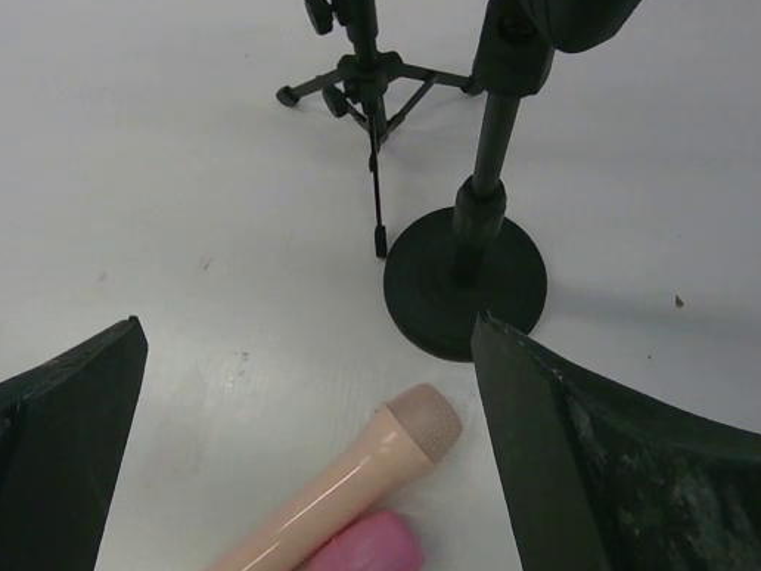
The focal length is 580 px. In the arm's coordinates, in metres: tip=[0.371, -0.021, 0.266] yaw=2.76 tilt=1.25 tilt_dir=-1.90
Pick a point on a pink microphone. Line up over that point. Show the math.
Pink microphone: pixel (375, 558)
Spot straight below the gripper: (374, 419)
Error right in the picture ≈ -0.002 m
Error up in the picture ≈ -0.075 m
Picture right, in the arm's axes = (cos(yaw), sin(yaw)) = (cos(2.76), sin(2.76)) = (-0.928, 0.372)
Picture up, in the arm's axes = (-sin(yaw), cos(yaw)) = (-0.372, -0.928)
Move = error right × picture right + error up × picture up = -0.002 × (-0.928, 0.372) + (-0.075) × (-0.372, -0.928) = (0.030, 0.069) m
Target = tip + move = (0.371, -0.021) + (0.030, 0.069) = (0.401, 0.048) m
Distance to move = √(0.030² + 0.069²) = 0.075 m
Lined up already (within 0.02 m)? 0.075 ≥ 0.02, so no
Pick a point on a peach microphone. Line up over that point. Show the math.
Peach microphone: pixel (413, 428)
Spot straight below the gripper: (374, 419)
Error right in the picture ≈ 0.023 m
Error up in the picture ≈ -0.007 m
Picture right, in the arm's axes = (cos(yaw), sin(yaw)) = (cos(2.76), sin(2.76)) = (-0.928, 0.372)
Picture up, in the arm's axes = (-sin(yaw), cos(yaw)) = (-0.372, -0.928)
Move = error right × picture right + error up × picture up = 0.023 × (-0.928, 0.372) + (-0.007) × (-0.372, -0.928) = (-0.019, 0.015) m
Target = tip + move = (0.371, -0.021) + (-0.019, 0.015) = (0.352, -0.006) m
Distance to move = √((-0.019)² + 0.015²) = 0.024 m
Lined up already (within 0.02 m)? 0.024 ≥ 0.02, so no
